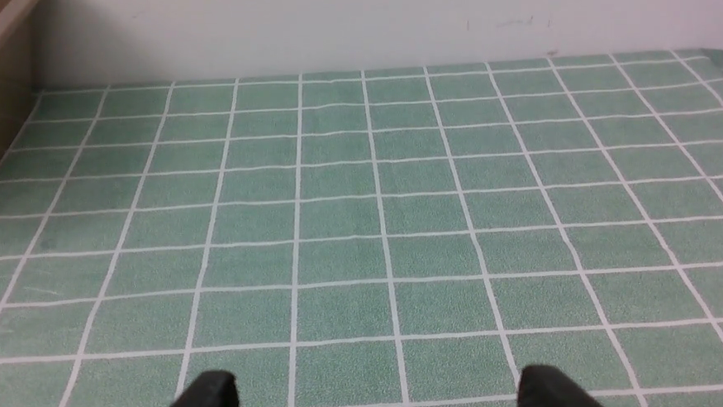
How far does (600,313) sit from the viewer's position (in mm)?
346

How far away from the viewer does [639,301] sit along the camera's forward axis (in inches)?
13.90

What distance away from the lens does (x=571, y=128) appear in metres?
0.492

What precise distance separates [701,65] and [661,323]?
298 mm

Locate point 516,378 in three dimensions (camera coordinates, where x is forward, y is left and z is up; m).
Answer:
(0.315, -0.065, -0.074)

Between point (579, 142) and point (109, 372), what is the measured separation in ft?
1.022

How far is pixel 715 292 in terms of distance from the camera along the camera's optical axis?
1.169ft

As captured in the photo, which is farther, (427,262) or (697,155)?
(697,155)

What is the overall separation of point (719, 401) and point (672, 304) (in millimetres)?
58

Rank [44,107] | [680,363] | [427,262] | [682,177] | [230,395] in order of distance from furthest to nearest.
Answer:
[44,107], [682,177], [427,262], [680,363], [230,395]

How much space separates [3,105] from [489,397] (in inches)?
13.97

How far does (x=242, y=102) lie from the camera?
1.772 ft

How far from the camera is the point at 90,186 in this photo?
453mm

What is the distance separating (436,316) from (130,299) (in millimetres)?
149

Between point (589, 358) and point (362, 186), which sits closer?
point (589, 358)

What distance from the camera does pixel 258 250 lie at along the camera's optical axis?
394 mm

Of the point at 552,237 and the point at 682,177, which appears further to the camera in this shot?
the point at 682,177

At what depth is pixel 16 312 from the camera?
1.177ft

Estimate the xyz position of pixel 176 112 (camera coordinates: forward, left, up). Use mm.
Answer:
(531, 131, 64)

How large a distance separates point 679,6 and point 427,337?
37.8cm

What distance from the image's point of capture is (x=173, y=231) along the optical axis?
16.19 inches

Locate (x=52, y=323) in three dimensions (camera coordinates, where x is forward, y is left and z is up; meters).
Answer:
(0.352, 0.146, -0.057)

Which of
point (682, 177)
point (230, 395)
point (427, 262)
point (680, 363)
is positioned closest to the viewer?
point (230, 395)
